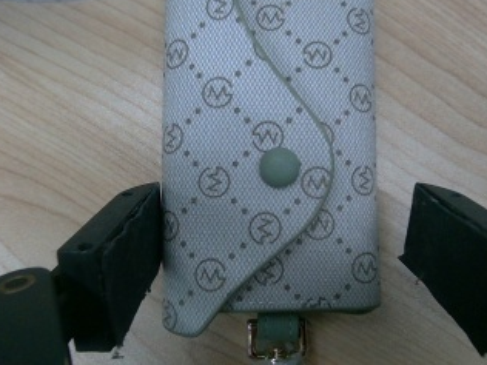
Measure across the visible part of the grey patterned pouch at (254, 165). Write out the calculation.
Real span ≈ 6.0 cm
Endpoints: (164, 165), (375, 165)
Span in pixels = 375 - 164 = 211 px
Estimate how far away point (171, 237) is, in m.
0.09
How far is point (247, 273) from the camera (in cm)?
8.5
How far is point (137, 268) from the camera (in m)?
0.07
